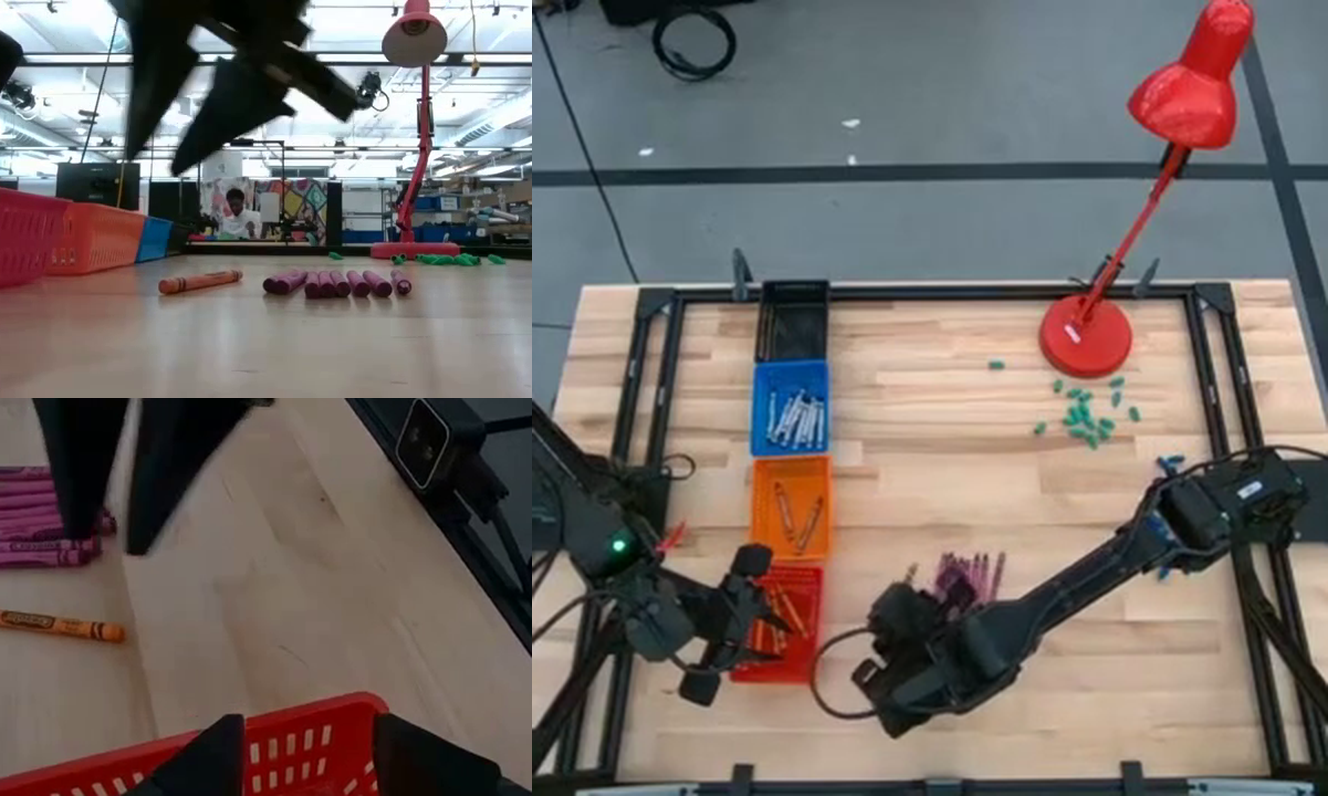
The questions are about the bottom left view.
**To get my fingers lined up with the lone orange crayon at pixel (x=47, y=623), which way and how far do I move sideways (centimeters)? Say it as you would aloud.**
left: thirteen centimetres

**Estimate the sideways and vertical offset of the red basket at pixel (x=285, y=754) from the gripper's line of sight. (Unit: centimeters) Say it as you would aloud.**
left: one centimetre; down: five centimetres

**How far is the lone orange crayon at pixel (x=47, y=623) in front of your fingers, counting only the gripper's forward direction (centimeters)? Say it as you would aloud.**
fifteen centimetres

